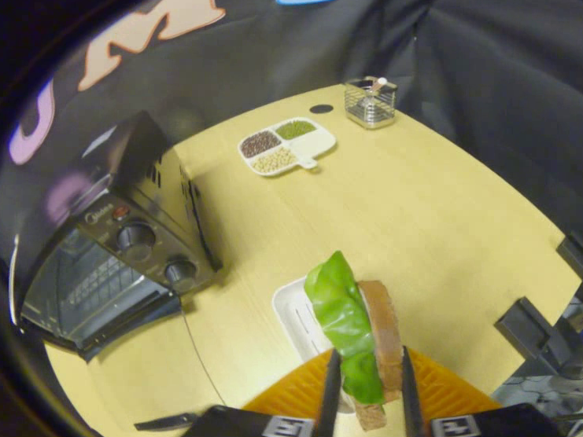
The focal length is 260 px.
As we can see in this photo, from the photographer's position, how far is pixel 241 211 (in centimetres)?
39.4

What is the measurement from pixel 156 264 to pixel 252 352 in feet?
0.484

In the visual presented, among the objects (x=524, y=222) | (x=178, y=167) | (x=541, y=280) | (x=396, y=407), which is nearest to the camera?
(x=396, y=407)

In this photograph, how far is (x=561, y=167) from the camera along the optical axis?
15.79 inches

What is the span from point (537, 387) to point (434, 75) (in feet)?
4.207

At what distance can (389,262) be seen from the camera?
0.279 meters

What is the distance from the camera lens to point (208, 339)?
10.54 inches

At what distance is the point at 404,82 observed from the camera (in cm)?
73.4

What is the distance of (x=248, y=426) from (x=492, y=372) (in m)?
0.248

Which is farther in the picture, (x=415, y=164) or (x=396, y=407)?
(x=415, y=164)

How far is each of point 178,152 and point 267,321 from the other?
20.84 inches

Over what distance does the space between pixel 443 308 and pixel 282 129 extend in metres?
0.455

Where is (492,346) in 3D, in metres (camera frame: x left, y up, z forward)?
(-0.195, -0.149, 0.170)

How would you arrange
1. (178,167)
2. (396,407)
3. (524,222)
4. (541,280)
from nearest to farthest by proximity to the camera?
1. (396,407)
2. (541,280)
3. (524,222)
4. (178,167)

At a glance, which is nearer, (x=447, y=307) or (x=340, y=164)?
(x=447, y=307)

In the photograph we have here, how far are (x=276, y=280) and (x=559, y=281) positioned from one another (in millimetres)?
374

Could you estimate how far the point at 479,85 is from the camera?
1.710 ft

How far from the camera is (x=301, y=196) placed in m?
0.387

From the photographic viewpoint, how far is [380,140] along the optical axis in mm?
451

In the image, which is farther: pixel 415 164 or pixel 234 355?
pixel 415 164

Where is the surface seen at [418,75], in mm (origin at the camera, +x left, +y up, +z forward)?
(-380, 605, 704)

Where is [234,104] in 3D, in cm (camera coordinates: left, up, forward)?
(17.3, 34.1, 61.4)

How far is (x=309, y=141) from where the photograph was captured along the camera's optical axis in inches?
17.72
